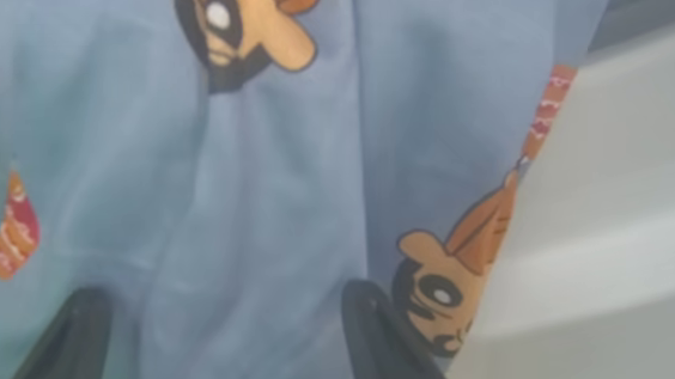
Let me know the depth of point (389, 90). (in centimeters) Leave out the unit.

10.7

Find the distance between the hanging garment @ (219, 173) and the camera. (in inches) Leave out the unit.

3.7

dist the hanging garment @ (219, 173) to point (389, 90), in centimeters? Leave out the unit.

3.4

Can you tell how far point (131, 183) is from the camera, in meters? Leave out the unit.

0.092

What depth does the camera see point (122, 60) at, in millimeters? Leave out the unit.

90

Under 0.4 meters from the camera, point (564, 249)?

yes

